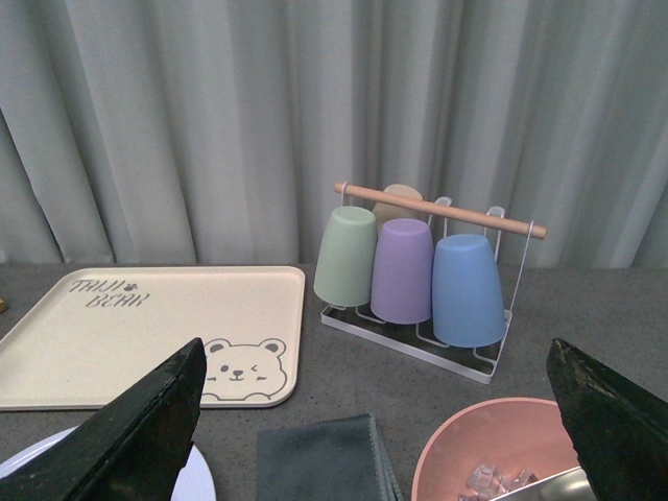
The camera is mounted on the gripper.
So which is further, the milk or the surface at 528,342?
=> This photo doesn't show any milk.
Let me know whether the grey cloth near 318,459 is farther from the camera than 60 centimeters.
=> no
